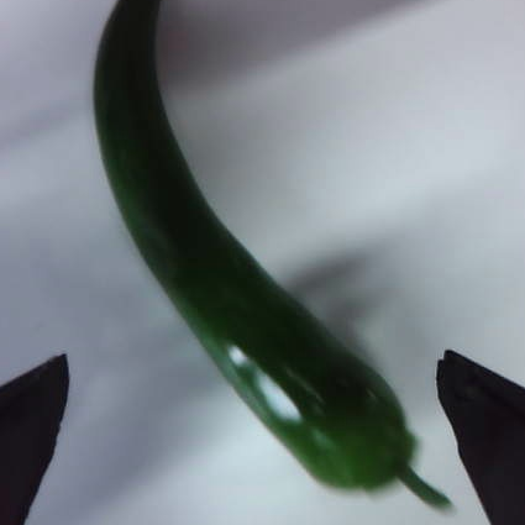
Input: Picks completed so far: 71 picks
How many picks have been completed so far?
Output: So far, 71 picks have been completed.
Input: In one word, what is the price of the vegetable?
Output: Unknown
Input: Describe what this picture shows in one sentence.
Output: A long, curved, glossy green vegetable with a short stem, probably a chili pepper, lies on a pale surface between two dark gripper tips.
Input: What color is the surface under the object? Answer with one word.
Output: White
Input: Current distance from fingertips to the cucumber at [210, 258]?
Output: Approximately 1.2 in.
